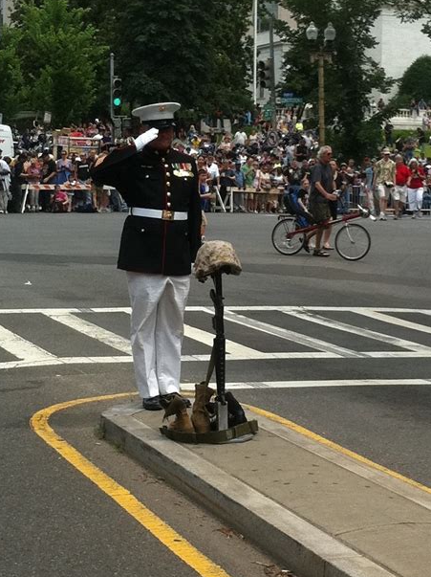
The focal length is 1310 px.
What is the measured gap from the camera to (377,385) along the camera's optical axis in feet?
36.6

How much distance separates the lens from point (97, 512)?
681 cm

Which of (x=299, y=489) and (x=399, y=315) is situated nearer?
(x=299, y=489)

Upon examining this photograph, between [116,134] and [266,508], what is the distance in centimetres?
4679

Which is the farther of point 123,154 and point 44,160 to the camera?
point 44,160

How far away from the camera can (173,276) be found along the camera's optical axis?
859cm

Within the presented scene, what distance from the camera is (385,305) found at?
56.8ft

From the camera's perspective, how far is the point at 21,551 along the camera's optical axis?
242 inches

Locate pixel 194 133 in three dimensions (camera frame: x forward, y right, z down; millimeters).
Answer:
(58175, -930, -6847)

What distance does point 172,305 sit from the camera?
8680 mm

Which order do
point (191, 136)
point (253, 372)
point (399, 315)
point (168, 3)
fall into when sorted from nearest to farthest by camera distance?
point (253, 372), point (399, 315), point (191, 136), point (168, 3)

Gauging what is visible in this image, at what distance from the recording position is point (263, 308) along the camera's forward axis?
16233 millimetres

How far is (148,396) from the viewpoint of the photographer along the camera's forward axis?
8717 millimetres

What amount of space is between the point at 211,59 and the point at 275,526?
6622 cm

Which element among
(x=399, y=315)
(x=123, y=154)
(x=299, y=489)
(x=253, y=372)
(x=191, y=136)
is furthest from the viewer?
(x=191, y=136)

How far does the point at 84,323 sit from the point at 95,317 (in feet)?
1.92

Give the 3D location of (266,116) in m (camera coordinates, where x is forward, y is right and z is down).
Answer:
(67.96, 2.62, -8.89)

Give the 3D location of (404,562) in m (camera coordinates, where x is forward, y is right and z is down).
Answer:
(5.53, 0.80, 1.15)

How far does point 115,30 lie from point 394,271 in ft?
177

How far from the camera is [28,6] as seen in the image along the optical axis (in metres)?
69.4

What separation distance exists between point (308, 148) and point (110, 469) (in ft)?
147

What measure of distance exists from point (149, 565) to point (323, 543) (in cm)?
80
